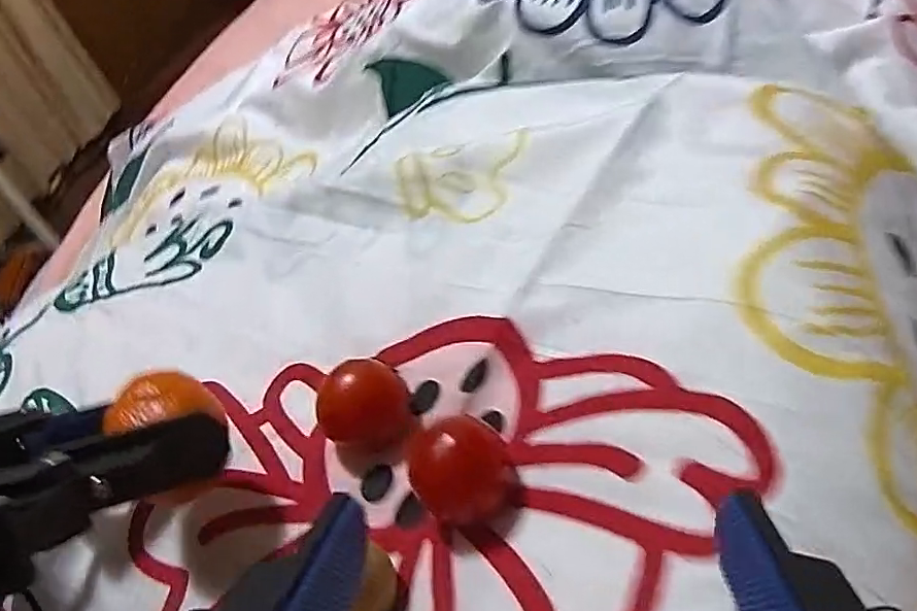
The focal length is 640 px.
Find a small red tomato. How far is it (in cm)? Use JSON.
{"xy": [457, 462], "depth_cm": 16.6}
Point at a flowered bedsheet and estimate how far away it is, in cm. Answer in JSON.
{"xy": [898, 262], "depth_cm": 20.6}
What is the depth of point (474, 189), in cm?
25.7
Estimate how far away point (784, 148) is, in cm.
22.6
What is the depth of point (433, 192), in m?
0.262
